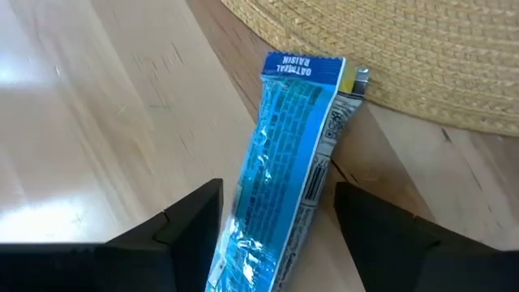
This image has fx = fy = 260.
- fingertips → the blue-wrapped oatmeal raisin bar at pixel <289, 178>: 0.021 meters
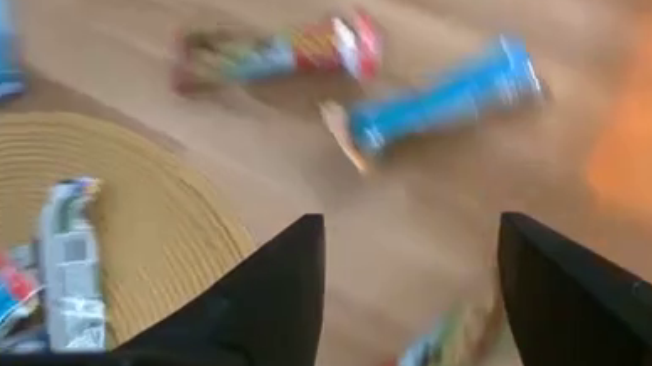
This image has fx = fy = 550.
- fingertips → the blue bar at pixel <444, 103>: 0.201 meters
